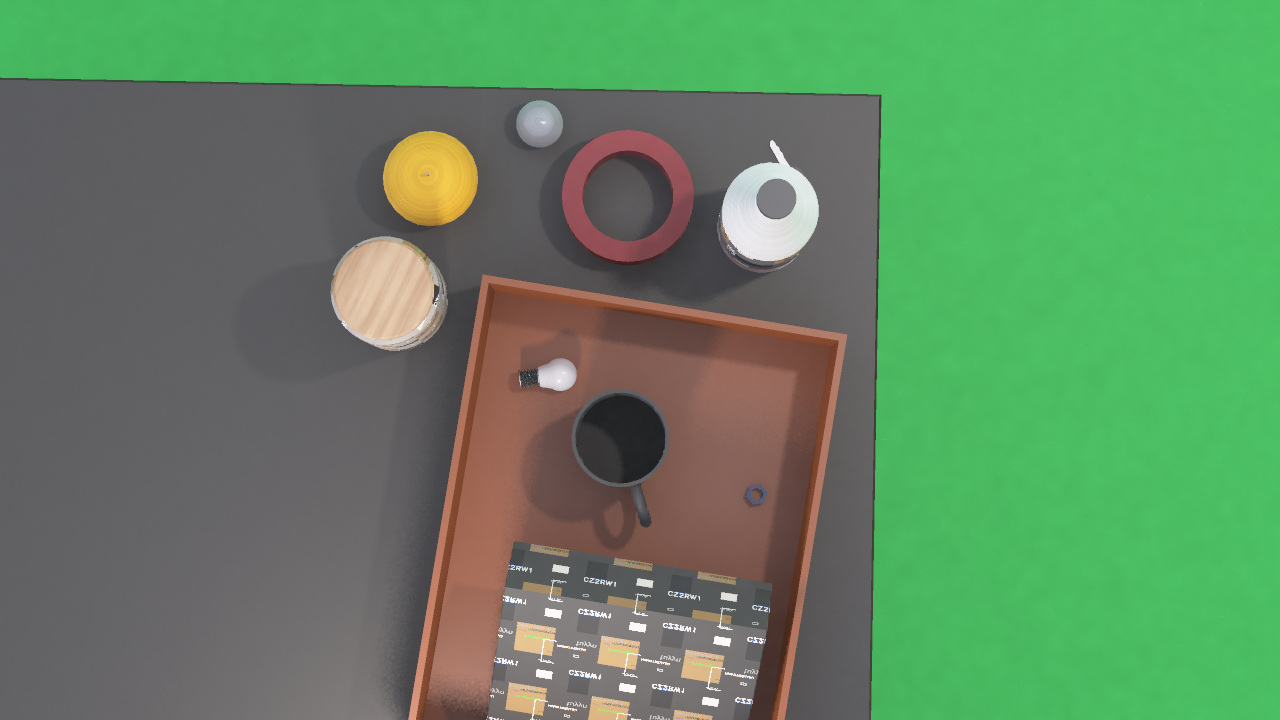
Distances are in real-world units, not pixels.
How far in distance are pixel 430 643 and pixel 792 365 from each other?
38.9 cm

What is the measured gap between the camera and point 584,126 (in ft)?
9.27

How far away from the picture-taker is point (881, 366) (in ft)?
11.33

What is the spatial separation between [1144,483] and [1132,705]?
0.23m

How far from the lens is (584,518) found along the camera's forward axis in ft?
9.22

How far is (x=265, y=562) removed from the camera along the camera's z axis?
2.81m

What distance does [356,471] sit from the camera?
281.4 centimetres

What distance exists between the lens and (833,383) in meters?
2.70

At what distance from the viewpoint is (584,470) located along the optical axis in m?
2.71

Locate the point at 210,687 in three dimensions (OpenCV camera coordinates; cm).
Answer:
(-36.3, 27.7, 280.8)

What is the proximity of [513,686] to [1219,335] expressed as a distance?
3.473ft

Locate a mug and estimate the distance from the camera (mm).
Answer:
[621,442], 2808 mm

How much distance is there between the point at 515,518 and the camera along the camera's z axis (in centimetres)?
281.0

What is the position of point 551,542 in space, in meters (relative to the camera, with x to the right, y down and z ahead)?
(-0.075, 0.154, 2.809)

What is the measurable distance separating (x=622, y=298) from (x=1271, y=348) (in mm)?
1011
